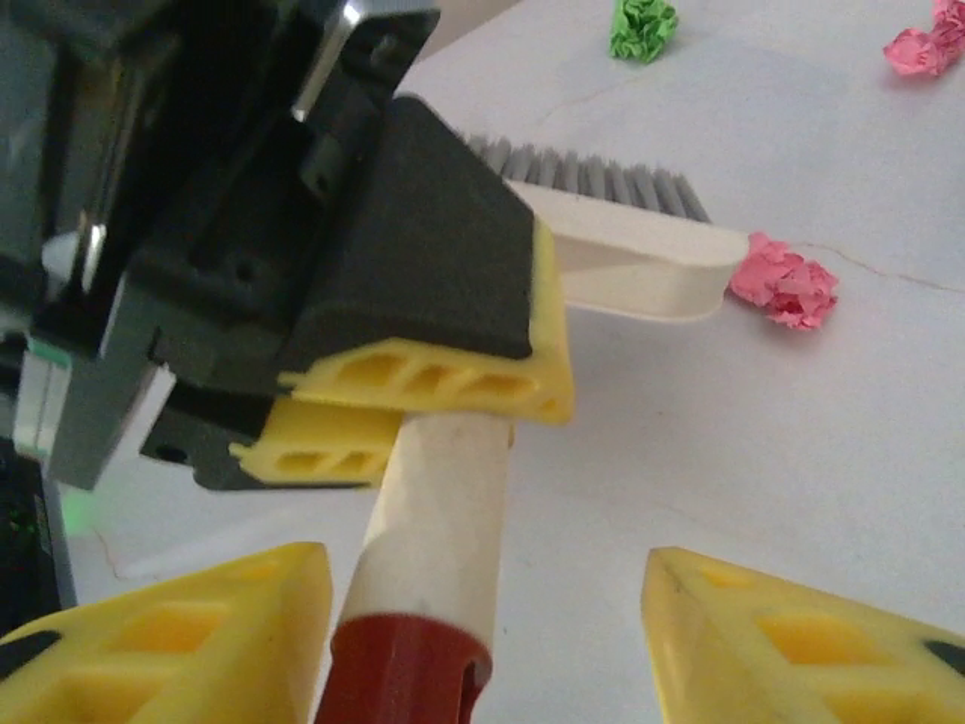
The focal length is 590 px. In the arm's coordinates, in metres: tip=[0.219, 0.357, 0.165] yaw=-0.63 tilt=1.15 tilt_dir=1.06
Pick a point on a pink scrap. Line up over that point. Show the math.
Pink scrap: pixel (783, 281)
Going straight down, the gripper lands at: (488, 574)
Gap right in the image ~ 0.104 m
Gap up in the image ~ 0.158 m
Image right, in the arm's axes = (cos(yaw), sin(yaw)) = (cos(-0.63), sin(-0.63)) = (0.808, -0.589)
Image up, in the arm's axes = (-sin(yaw), cos(yaw)) = (0.589, 0.808)
Move = gap right * image right + gap up * image up = 0.104 * (0.808, -0.589) + 0.158 * (0.589, 0.808) = (0.177, 0.066) m
Target = tip + move = (0.219, 0.357) + (0.177, 0.066) = (0.396, 0.423) m
Length of the move = sqrt(0.177**2 + 0.066**2) = 0.189 m
Lined up already (within 0.02 m)? 0.189 >= 0.02, so no
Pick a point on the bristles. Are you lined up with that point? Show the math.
Bristles: pixel (600, 180)
Going straight down, the gripper lands at: (488, 574)
Gap right in the image ~ 0.030 m
Gap up in the image ~ 0.140 m
Image right, in the arm's axes = (cos(yaw), sin(yaw)) = (cos(-0.63), sin(-0.63)) = (0.808, -0.589)
Image up, in the arm's axes = (-sin(yaw), cos(yaw)) = (0.589, 0.808)
Move = gap right * image right + gap up * image up = 0.030 * (0.808, -0.589) + 0.140 * (0.589, 0.808) = (0.107, 0.095) m
Target = tip + move = (0.219, 0.357) + (0.107, 0.095) = (0.326, 0.452) m
Length of the move = sqrt(0.107**2 + 0.095**2) = 0.143 m
Lined up (within 0.02 m)? 0.143 >= 0.02, so no
